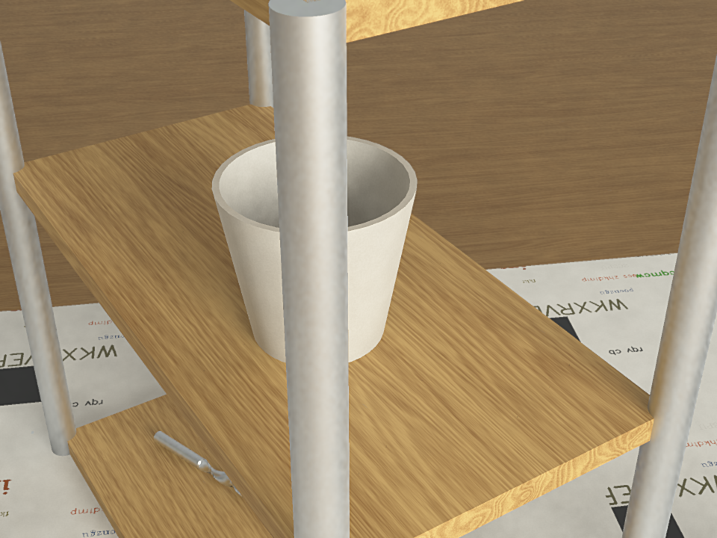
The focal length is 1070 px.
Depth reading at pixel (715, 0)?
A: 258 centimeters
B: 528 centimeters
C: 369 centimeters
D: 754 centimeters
C
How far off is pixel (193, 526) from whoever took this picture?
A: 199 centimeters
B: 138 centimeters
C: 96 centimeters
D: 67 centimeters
D
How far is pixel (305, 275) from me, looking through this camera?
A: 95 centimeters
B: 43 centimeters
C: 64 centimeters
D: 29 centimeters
D
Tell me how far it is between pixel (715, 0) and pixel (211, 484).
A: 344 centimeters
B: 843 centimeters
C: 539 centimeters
A
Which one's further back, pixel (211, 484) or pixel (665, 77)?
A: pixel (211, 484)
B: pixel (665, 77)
B
